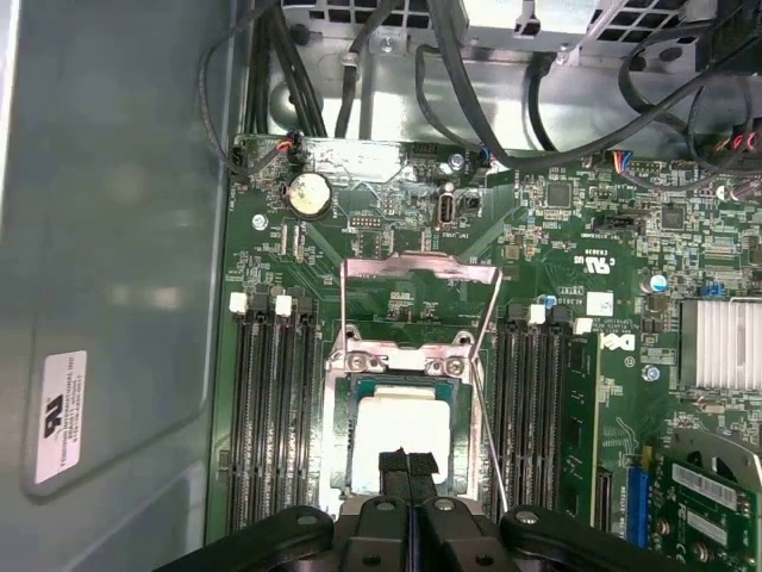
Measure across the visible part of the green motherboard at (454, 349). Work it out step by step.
Actual span ~ 22.8 cm
Opposite edges: (220, 336), (680, 362)
Span in the image = sqrt((680 - 220)**2 + (362 - 336)**2) = 461 px
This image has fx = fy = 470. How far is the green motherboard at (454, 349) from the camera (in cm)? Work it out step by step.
Depth = focal length * actual span / span in the image = 470 * 22.8 / 461 = 23.2 cm
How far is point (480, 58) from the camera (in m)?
0.252
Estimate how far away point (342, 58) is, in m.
0.250
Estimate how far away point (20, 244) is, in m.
0.100
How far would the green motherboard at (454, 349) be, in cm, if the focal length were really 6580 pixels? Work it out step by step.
Depth = focal length * actual span / span in the image = 6580 * 22.8 / 461 = 325.4 cm
